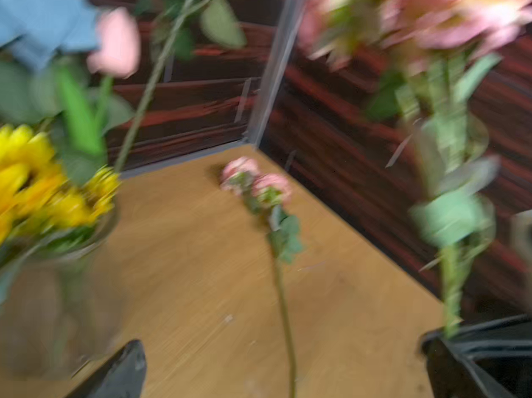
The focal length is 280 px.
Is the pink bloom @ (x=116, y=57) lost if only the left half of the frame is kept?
No
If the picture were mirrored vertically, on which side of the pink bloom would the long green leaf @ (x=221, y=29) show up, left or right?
Right
